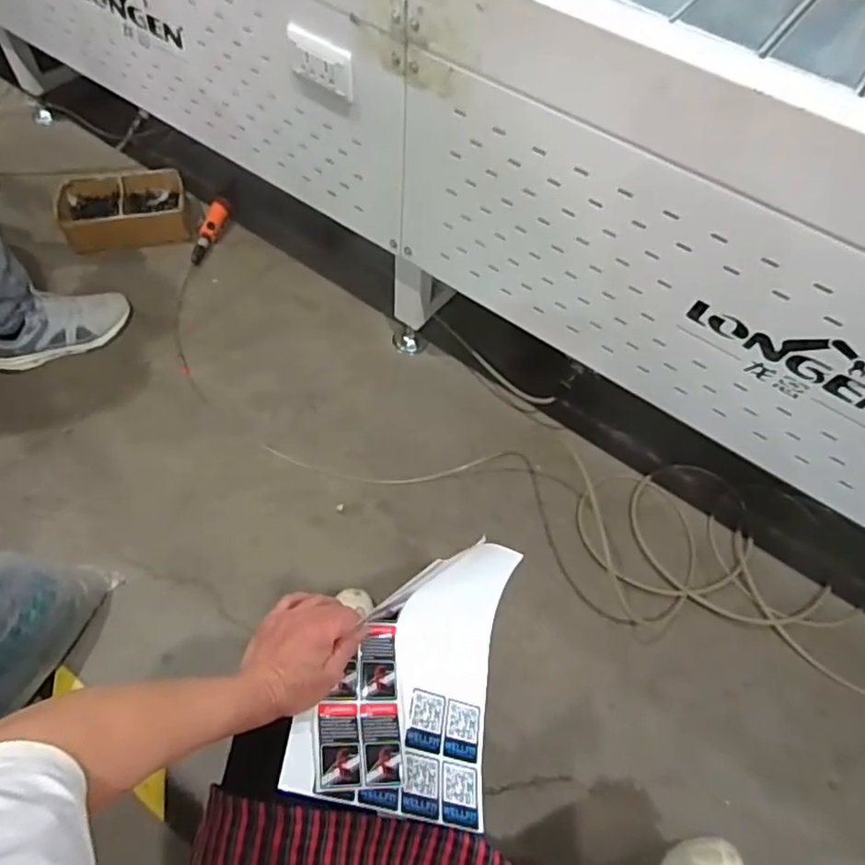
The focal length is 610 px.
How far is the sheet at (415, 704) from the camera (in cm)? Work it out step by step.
Opposite edges: (482, 540), (424, 822)
Actual size ≈ 26.3 cm
Size in the image = sqrt((482 - 424)^2 + (822 - 540)^2) = 288 px
Distance = focal length * actual size / size in the image = 610 * 26.3 / 288 = 55.7 cm
